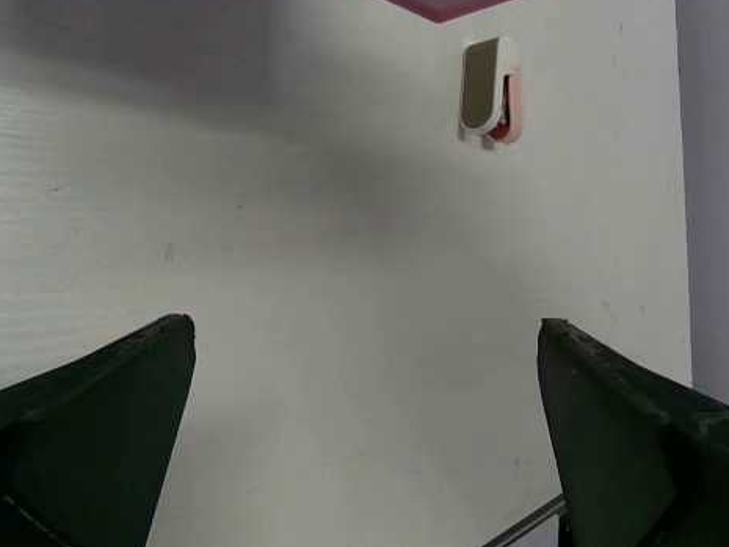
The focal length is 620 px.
1. Check which of pixel (408, 202) and pixel (251, 408) is farther from the camera.
(A) pixel (251, 408)
(B) pixel (408, 202)
(B) pixel (408, 202)
2. please estimate depth for pixel (96, 475)
(A) 6 centimetres
(B) 2 centimetres
(C) 4 centimetres
(D) 10 centimetres
(D) 10 centimetres
3. Can you tell if pixel (79, 284) is more than 40 centimetres away from the camera?
(A) No
(B) Yes
(A) No
4. How much distance separates the camera from pixel (682, 159)?
(A) 200 centimetres
(B) 337 centimetres
(C) 70 centimetres
(D) 119 centimetres
(C) 70 centimetres
5. Need depth of pixel (420, 99) from the camera.
(A) 37 centimetres
(B) 56 centimetres
(C) 24 centimetres
(A) 37 centimetres
6. What's the camera depth reading for pixel (710, 94)?
(A) 20 centimetres
(B) 38 centimetres
(C) 72 centimetres
(D) 11 centimetres
(C) 72 centimetres
